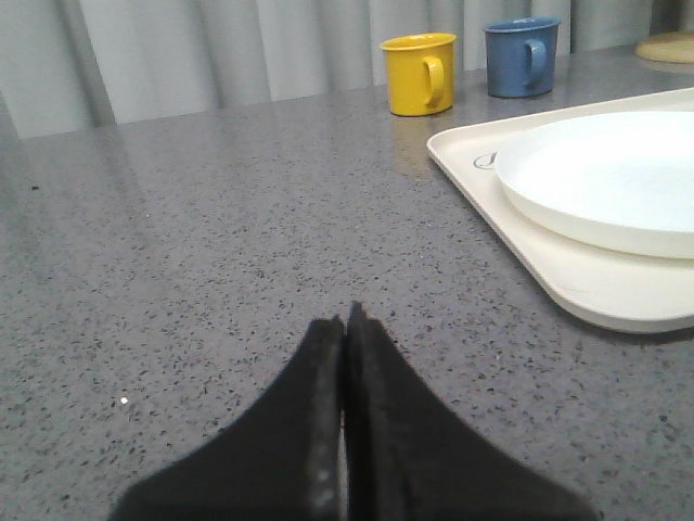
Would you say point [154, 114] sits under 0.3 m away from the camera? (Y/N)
N
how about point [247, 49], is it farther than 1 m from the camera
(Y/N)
N
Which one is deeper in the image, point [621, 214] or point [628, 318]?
Point [621, 214]
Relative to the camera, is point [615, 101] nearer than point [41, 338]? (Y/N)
N
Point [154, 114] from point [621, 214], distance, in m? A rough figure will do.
Around 0.56 m
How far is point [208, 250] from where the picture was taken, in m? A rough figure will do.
Around 0.33 m
